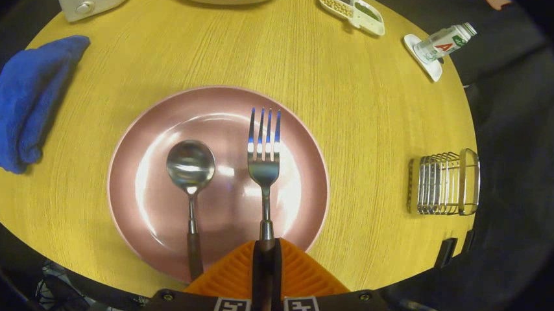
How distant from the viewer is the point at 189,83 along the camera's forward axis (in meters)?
0.217

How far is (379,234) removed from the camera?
260 mm

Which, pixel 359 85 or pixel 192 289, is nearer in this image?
pixel 192 289

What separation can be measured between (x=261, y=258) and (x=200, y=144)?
123mm

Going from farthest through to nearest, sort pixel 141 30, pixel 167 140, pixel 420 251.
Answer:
pixel 420 251
pixel 141 30
pixel 167 140

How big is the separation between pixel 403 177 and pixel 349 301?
0.941 ft

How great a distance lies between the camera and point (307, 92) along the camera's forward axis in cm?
26.1

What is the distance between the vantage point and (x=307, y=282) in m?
0.087

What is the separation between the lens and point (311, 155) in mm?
214

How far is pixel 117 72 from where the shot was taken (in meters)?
0.190

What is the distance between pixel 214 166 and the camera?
7.28 inches

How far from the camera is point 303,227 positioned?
0.665ft

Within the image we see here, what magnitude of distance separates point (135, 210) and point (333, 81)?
0.994 ft

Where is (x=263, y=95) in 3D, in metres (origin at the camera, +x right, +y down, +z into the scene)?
(-0.013, -0.068, 0.202)

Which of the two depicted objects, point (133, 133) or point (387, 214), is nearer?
point (133, 133)

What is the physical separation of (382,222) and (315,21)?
0.399 metres

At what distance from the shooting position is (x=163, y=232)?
171 mm

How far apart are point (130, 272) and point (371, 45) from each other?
55.4 cm

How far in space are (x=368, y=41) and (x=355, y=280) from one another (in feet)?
1.597

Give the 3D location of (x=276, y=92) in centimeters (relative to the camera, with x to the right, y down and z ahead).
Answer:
(-0.1, -8.8, 24.7)

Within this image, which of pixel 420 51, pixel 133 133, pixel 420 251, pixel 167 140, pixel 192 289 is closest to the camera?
pixel 192 289

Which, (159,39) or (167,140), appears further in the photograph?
(159,39)

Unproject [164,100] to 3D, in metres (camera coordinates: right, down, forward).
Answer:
(-0.103, -0.059, 0.171)
